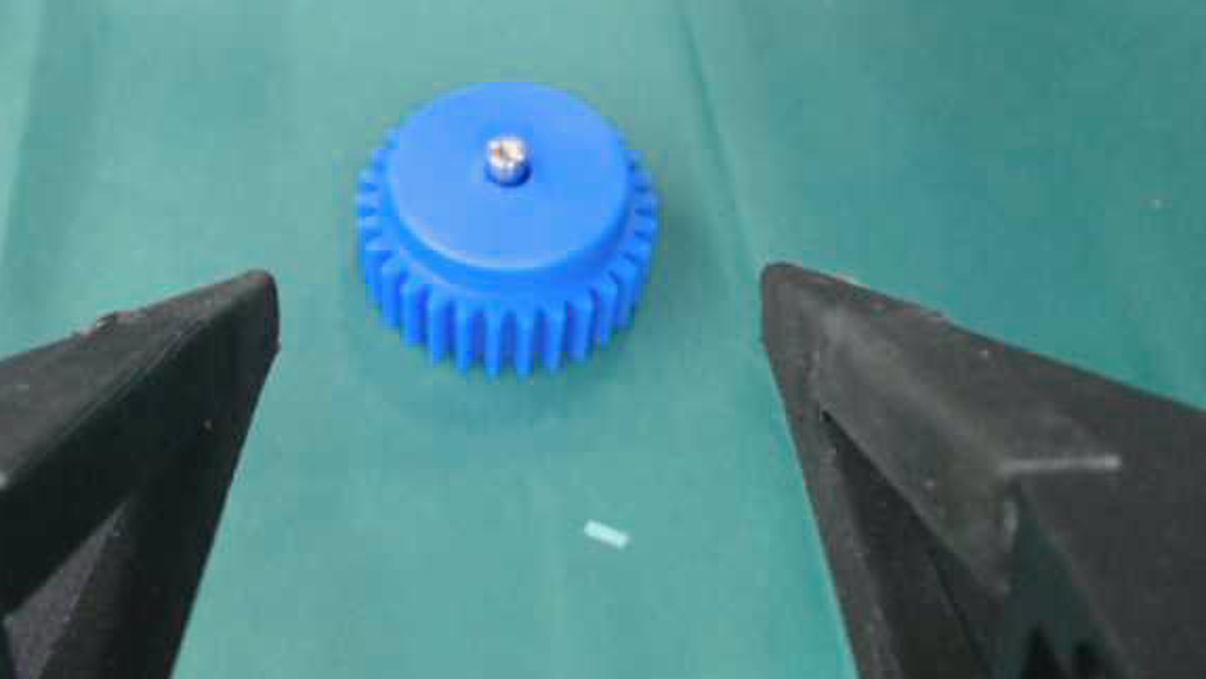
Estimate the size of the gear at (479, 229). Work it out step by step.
Physical size ≈ 8.7 cm
Endpoints: (358, 229), (654, 229)
Size in pixels = 654 − 358 = 296 px
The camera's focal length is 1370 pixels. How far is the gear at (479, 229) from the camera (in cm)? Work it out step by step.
Depth = focal length × physical size / size in pixels = 1370 × 8.7 / 296 = 40.3 cm
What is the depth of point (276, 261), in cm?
42.7
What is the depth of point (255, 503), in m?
0.377
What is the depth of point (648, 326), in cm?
41.6
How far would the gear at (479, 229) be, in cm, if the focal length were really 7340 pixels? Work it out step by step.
Depth = focal length × physical size / size in pixels = 7340 × 8.7 / 296 = 215.7 cm
